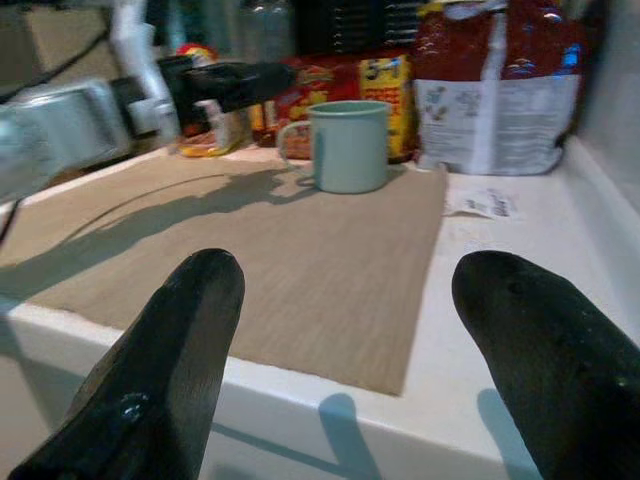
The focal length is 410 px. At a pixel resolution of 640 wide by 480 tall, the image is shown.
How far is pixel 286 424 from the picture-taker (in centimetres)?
17.9

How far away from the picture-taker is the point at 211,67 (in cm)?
30.3

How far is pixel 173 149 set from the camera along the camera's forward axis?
59.1 centimetres

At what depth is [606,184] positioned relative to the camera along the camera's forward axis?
298 millimetres

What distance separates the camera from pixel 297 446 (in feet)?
0.59

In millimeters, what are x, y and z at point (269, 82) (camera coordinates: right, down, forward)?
(-39, -117, 310)

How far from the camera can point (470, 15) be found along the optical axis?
1.305ft

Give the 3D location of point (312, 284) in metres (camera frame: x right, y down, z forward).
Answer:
(-0.005, 0.032, 0.258)

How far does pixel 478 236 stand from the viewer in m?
0.31

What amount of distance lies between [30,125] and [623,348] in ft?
1.03

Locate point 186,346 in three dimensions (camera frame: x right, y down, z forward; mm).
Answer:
(-21, 18, 65)

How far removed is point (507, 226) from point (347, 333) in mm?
180

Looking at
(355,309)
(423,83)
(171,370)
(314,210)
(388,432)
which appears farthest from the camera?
(423,83)

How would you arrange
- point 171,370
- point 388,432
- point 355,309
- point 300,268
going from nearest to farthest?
point 171,370, point 388,432, point 355,309, point 300,268

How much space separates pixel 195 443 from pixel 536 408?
2.37 inches

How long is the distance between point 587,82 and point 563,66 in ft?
0.15

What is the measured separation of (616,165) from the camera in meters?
0.29

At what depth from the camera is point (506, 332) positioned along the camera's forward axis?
0.265ft

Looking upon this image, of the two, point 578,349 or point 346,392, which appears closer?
point 578,349

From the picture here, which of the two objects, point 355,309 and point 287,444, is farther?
point 355,309

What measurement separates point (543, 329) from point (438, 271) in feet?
0.65

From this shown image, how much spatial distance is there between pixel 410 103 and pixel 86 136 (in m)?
0.34

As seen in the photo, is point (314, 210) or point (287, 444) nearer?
point (287, 444)
